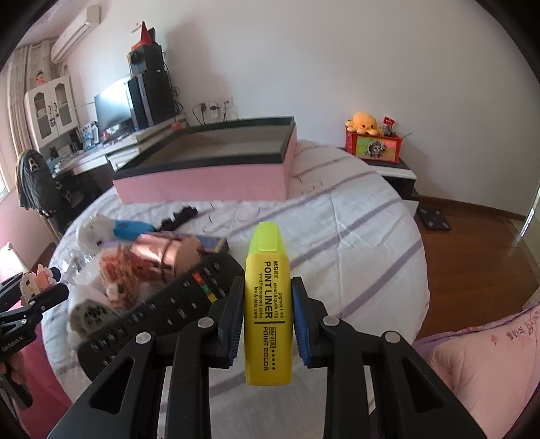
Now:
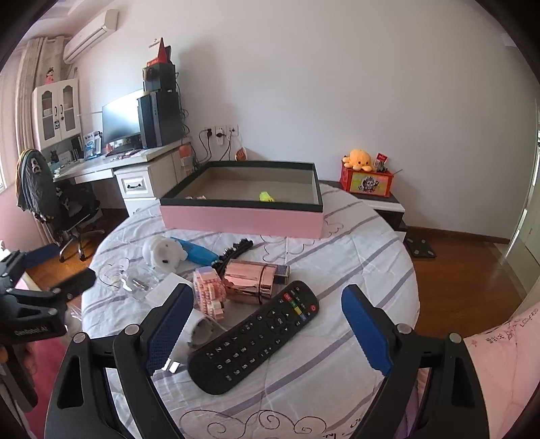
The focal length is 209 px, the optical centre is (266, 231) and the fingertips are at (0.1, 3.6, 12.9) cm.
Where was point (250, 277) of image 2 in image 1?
[154, 253]
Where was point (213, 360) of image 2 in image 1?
[99, 354]
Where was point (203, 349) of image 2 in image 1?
[89, 339]
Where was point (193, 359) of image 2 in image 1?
[81, 349]
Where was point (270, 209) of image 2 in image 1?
[217, 166]
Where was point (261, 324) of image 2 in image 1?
[155, 315]
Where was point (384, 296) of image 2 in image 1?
[372, 282]
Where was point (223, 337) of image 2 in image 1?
[107, 328]
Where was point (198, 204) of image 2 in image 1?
[146, 173]
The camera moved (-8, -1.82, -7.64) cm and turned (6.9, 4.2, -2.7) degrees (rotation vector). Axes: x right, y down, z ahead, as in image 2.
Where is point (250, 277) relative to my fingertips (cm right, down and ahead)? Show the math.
In image 1: (154, 253)
Lens distortion: too large to triangulate
Depth ~ 20.9 cm
Right of the camera = (x - centre x) * depth / focal length = (250 - 266) * 20.9 / 209 = -1.6 cm
Down from the camera = (y - centre y) * depth / focal length = (277 - 231) * 20.9 / 209 = 4.6 cm
Offset = (right, down, depth) - fingertips = (-1.6, 4.6, 20.9) - (0.1, 3.6, 12.9) = (-1.7, 1.0, 8.0) cm
If I closed now, would that point be between the fingertips? no
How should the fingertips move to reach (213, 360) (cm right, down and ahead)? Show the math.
In image 1: (99, 354)
Lens distortion: too large to triangulate
Depth ~ 14.5 cm
Right of the camera ~ -4.4 cm
Down from the camera ~ 10.7 cm
Offset = (right, down, depth) - fingertips = (-4.4, 10.7, 14.5) - (0.1, 3.6, 12.9) = (-4.5, 7.1, 1.6) cm
If I closed now, would that point be between the fingertips? no
